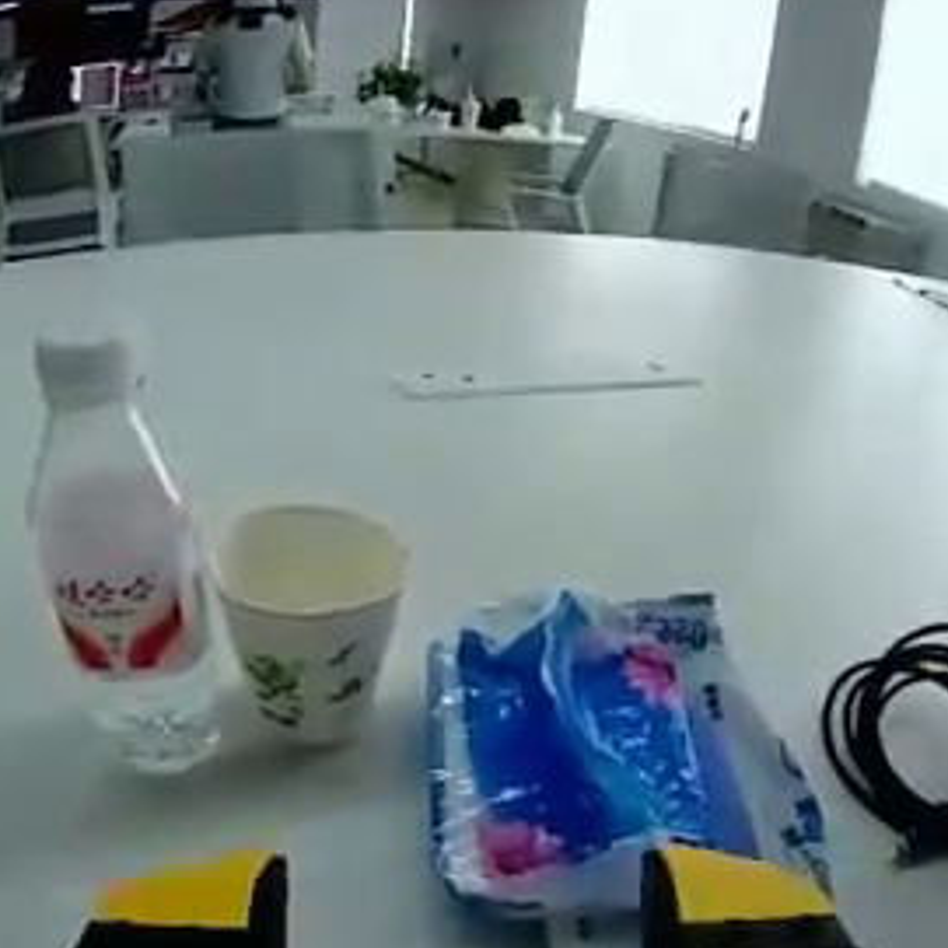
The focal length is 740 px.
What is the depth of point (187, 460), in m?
0.469
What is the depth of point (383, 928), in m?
0.229
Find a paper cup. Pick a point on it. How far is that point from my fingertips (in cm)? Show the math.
Where the fingertips would meet: at (452, 820), depth ≈ 12.4 cm
Paper cup: at (309, 578), depth ≈ 29.2 cm
Forward = object depth - fingertip depth = 29.2 - 12.4 = 16.8 cm
Right of the fingertips ≈ -6.0 cm
Down from the fingertips ≈ -3.3 cm
Total distance = sqrt(forward^2 + right^2 + down^2) = sqrt(16.8^2 + (-6.0)^2 + (-3.3)^2) = 18.1 cm
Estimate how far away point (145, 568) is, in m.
0.214
